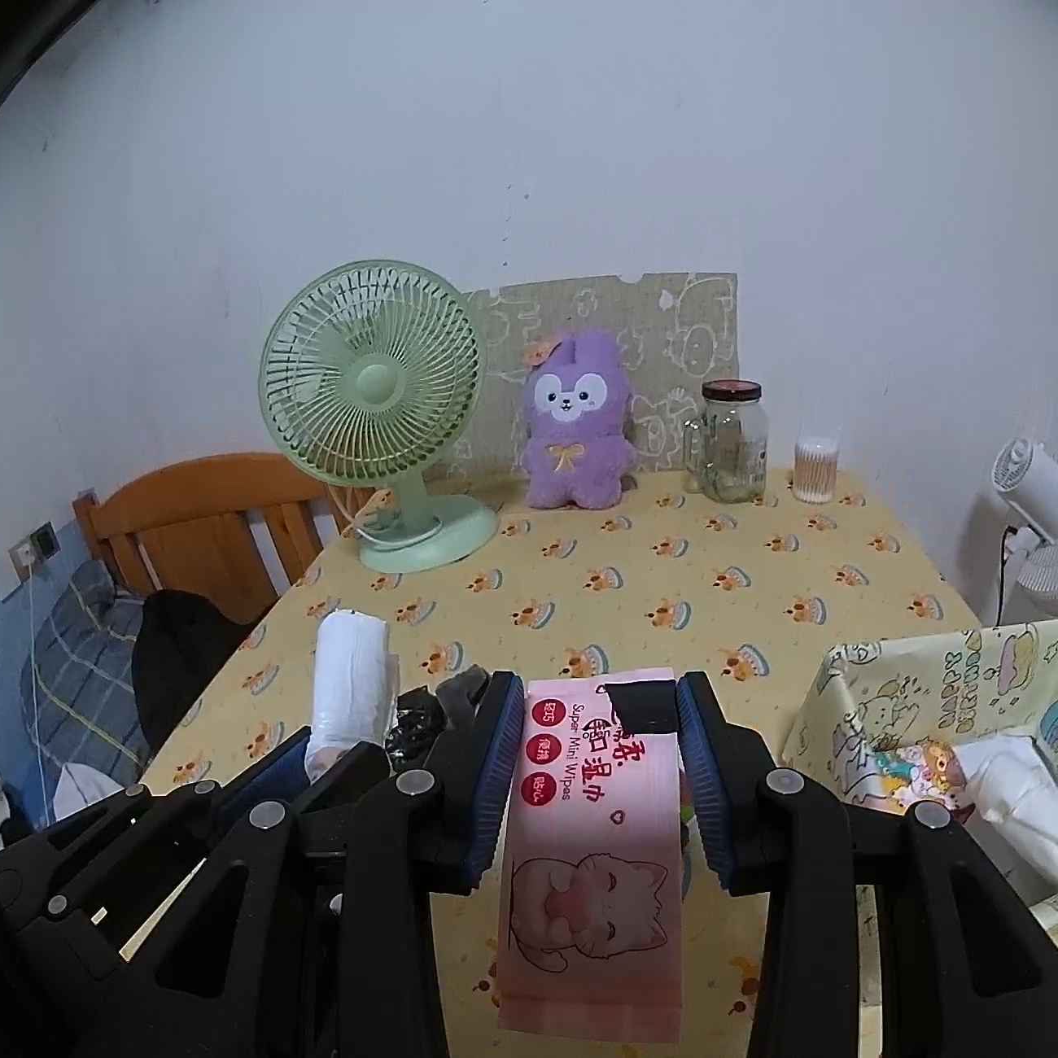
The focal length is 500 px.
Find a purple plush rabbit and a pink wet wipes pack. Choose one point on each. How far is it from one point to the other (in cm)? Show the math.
Purple plush rabbit: at (577, 456), depth ≈ 58.9 cm
Pink wet wipes pack: at (591, 854), depth ≈ 9.6 cm
Gap across the image ≈ 18.9 cm
Depth gap = 58.9 − 9.6 = 49.3 cm
Straight-line distance = √(gap across the image² + depth gap²) = √(18.9² + 49.3²) = 52.8 cm
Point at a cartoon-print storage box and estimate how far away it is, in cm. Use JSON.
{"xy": [907, 688], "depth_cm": 21.8}
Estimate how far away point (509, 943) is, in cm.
8.5
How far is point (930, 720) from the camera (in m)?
0.23
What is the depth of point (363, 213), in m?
0.53
